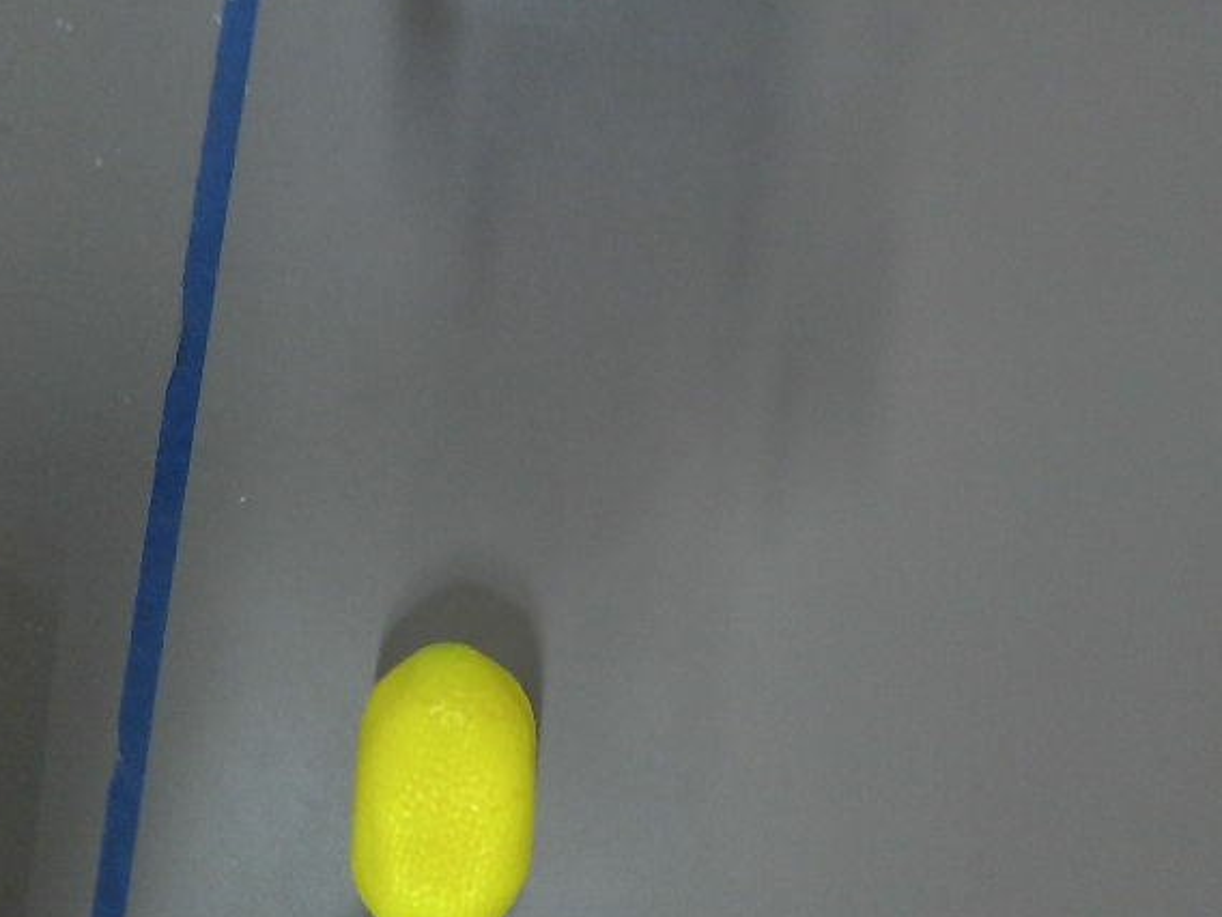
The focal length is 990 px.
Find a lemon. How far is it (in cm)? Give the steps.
Location: (448, 728)
Edges: (355, 795), (532, 803)
Size in the image = √((532 - 355)² + (803 - 795)²) = 177 px
Actual size ≈ 4.9 cm
Depth = focal length × actual size / size in the image = 990 × 4.9 / 177 = 27.4 cm
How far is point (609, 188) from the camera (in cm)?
30.8
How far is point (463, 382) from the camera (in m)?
0.307
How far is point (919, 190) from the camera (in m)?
0.316
